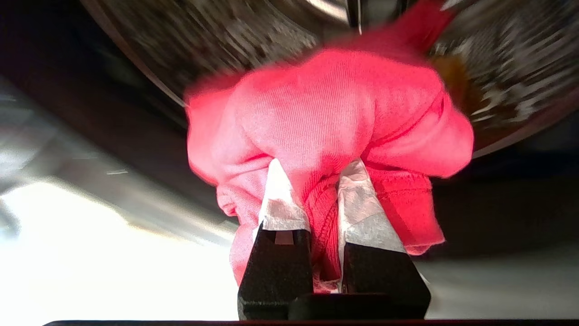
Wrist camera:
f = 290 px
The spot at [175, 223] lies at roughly 14.8 in from the camera.
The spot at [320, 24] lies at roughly 24.5 in from the camera.
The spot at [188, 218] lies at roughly 14.8 in from the camera.
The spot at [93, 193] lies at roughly 13.5 in from the camera.
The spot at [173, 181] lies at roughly 12.7 in from the camera.
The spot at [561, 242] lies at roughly 6.1 in from the camera.
